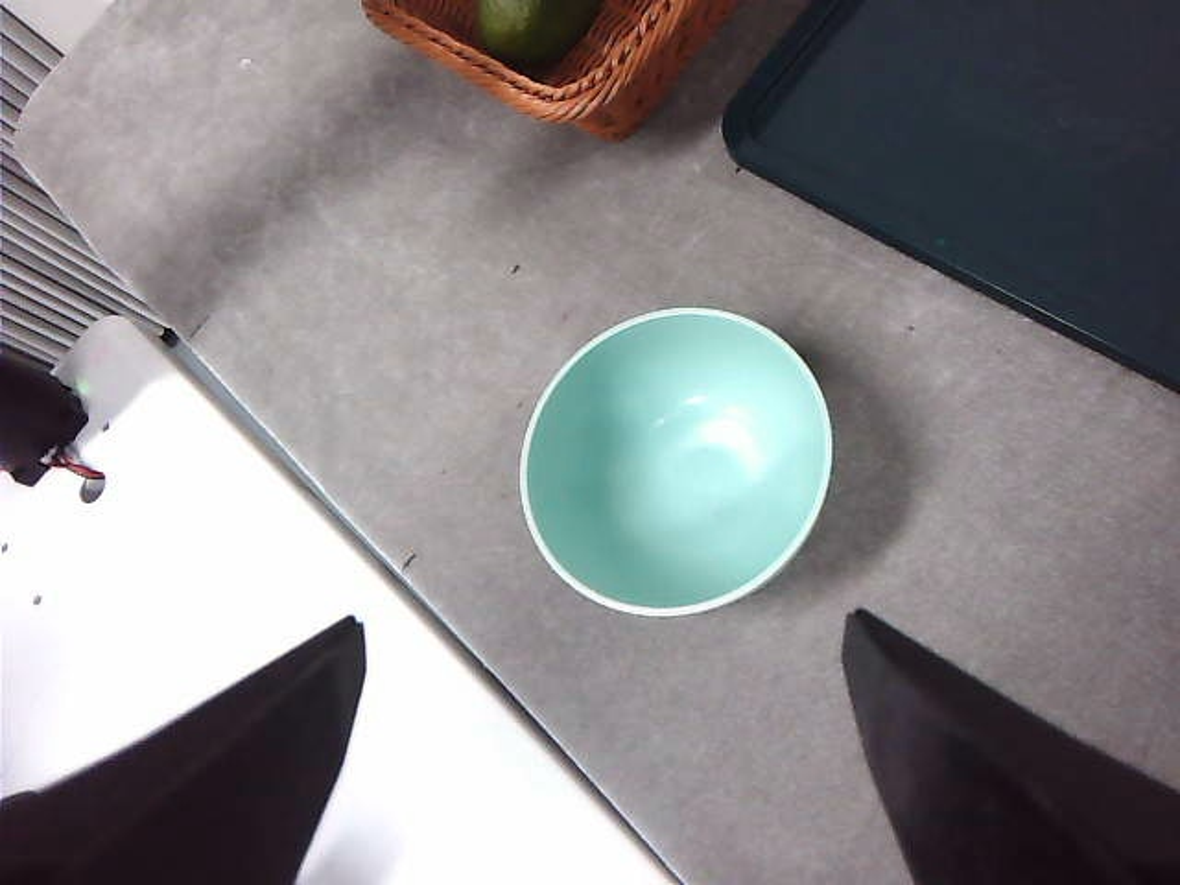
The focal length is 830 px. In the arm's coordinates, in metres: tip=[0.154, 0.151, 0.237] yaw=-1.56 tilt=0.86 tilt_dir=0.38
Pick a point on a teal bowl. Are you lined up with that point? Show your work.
Teal bowl: pixel (673, 460)
Where the gripper would land if lowered vertically: (829, 741)
Offset right in the picture ~ -0.053 m
Offset up in the picture ~ 0.116 m
Picture right, in the arm's axes = (cos(yaw), sin(yaw)) = (cos(-1.56), sin(-1.56)) = (0.011, -1.000)
Picture up, in the arm's axes = (-sin(yaw), cos(yaw)) = (1.000, 0.011)
Move = offset right * picture right + offset up * picture up = -0.053 * (0.011, -1.000) + 0.116 * (1.000, 0.011) = (0.115, 0.054) m
New position = tip + move = (0.154, 0.151) + (0.115, 0.054) = (0.269, 0.205) m
Distance to move = sqrt(0.115**2 + 0.054**2) = 0.127 m
Lined up (within 0.02 m)? 0.127 >= 0.02, so no
